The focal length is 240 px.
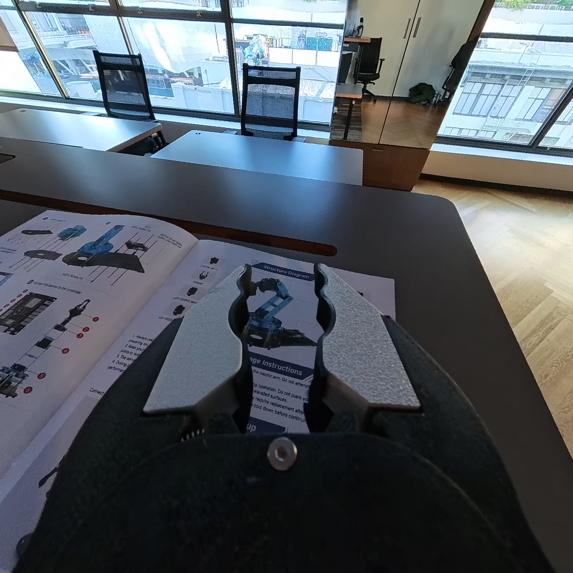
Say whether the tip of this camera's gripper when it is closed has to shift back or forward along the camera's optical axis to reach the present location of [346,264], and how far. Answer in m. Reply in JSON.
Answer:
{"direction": "forward", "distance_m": 0.098}

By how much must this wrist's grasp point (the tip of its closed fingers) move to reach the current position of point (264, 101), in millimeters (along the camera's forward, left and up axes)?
(1715, 169, 1421)

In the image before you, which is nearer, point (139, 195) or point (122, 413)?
point (122, 413)

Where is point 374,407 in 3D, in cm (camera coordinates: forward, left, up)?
(6.3, -2.3, -3.2)

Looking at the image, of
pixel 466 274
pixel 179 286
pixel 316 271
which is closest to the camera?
pixel 316 271

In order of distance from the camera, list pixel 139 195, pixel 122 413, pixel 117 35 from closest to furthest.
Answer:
pixel 122 413
pixel 139 195
pixel 117 35

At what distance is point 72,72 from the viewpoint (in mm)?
3061

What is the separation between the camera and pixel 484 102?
247.0 cm

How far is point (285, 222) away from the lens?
299 mm

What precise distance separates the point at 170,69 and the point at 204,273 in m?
3.86

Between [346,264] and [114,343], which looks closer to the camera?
[114,343]

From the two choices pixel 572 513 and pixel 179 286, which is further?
pixel 179 286

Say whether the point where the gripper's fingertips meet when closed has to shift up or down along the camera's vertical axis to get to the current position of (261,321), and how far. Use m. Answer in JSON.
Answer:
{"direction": "down", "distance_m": 0.042}

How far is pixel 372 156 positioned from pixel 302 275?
8.746 ft

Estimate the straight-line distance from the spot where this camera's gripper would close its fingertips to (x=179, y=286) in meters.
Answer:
0.12

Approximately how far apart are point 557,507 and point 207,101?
154.30 inches

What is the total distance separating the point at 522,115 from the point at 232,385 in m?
3.87

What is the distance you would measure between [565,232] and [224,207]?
3.22 metres

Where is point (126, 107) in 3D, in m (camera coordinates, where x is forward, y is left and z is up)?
(2.111, 1.408, 1.568)

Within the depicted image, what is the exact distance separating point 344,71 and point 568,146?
258.4cm

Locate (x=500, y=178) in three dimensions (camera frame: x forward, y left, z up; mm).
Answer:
(2618, -2335, 1171)

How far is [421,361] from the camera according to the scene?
0.07 metres

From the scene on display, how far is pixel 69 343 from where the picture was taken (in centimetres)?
16.8

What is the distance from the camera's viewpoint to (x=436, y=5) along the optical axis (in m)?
1.67

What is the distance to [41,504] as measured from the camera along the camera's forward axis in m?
0.12

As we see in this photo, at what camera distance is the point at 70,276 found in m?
0.21

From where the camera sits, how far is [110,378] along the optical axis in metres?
0.16
